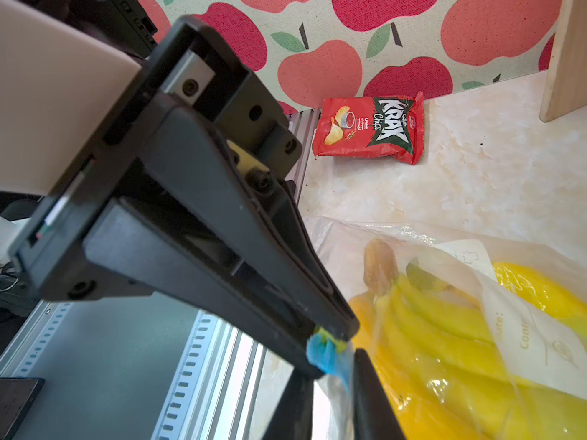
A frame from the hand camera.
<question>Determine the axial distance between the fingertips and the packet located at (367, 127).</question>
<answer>435 millimeters</answer>
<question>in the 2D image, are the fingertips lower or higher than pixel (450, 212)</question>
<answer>lower</answer>
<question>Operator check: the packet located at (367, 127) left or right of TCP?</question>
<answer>right</answer>
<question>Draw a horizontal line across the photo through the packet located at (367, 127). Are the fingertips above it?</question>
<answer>no</answer>
